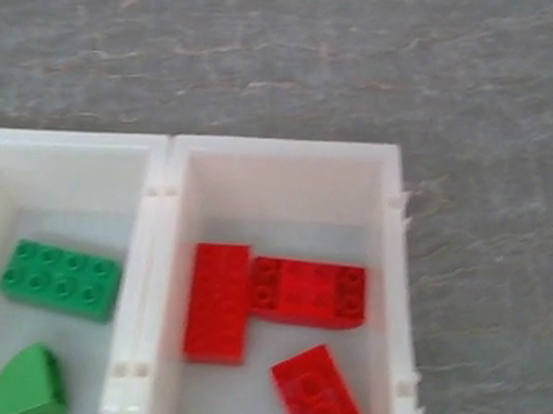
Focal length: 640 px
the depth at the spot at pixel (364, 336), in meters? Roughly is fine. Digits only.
0.36
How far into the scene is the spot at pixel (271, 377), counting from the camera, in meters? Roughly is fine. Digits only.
0.33
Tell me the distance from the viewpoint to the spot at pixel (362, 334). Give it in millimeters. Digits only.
362
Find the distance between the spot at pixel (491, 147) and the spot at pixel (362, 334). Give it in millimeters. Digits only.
160
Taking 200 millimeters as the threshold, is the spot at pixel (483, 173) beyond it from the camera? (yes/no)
Yes
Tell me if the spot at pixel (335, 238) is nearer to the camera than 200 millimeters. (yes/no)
No
